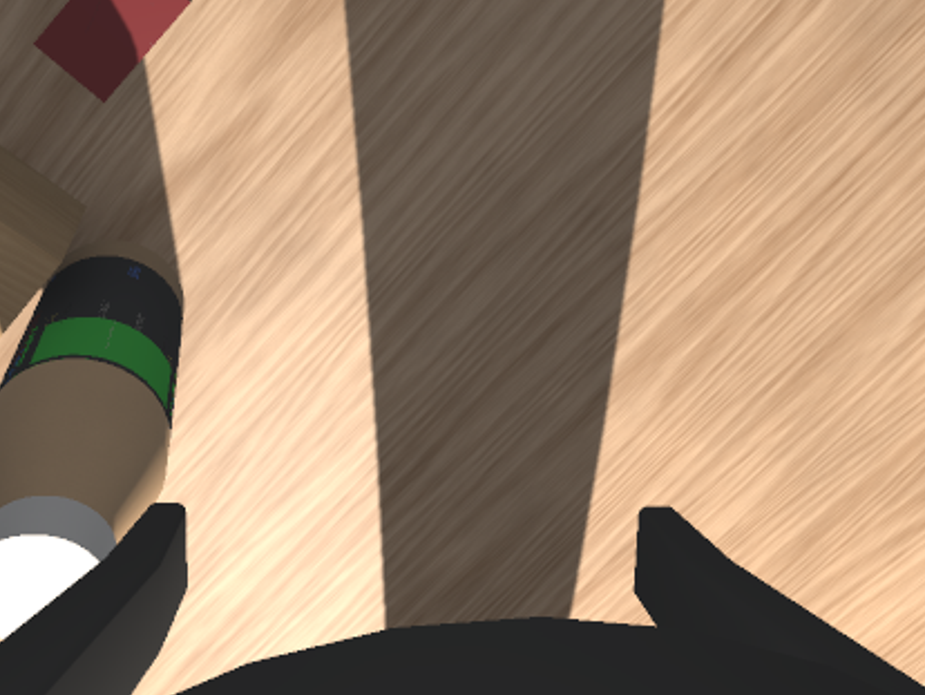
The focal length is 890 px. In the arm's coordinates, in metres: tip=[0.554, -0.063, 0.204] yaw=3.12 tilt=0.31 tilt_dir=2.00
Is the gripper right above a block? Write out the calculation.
Block: pixel (115, 18)
Where the gripper would land: (315, 198)
Offset right in the image ≈ -0.059 m
Offset up in the image ≈ 0.063 m
Image right, in the arm's axes = (cos(yaw), sin(yaw)) = (cos(3.12), sin(3.12)) = (-1.000, 0.022)
Image up, in the arm's axes = (-sin(yaw), cos(yaw)) = (-0.022, -1.000)
Move = offset right * image right + offset up * image up = -0.059 * (-1.000, 0.022) + 0.063 * (-0.022, -1.000) = (0.058, -0.064) m
Goal = tip + move = (0.554, -0.063) + (0.058, -0.064) = (0.612, -0.127) m
Distance to move = sqrt(0.058^2 + (-0.064)^2) = 0.086 m
Lined up (within 0.02 m)? 0.086 >= 0.02, so no
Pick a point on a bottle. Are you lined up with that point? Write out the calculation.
Bottle: pixel (74, 430)
Where the gripper would land: (315, 198)
Offset right in the image ≈ -0.067 m
Offset up in the image ≈ -0.017 m
Image right, in the arm's axes = (cos(yaw), sin(yaw)) = (cos(3.12), sin(3.12)) = (-1.000, 0.022)
Image up, in the arm's axes = (-sin(yaw), cos(yaw)) = (-0.022, -1.000)
Move = offset right * image right + offset up * image up = -0.067 * (-1.000, 0.022) + (-0.017) * (-0.022, -1.000) = (0.067, 0.016) m
Goal = tip + move = (0.554, -0.063) + (0.067, 0.016) = (0.621, -0.047) m
Distance to move = sqrt(0.067^2 + 0.016^2) = 0.069 m
Lined up (within 0.02 m)? 0.069 >= 0.02, so no
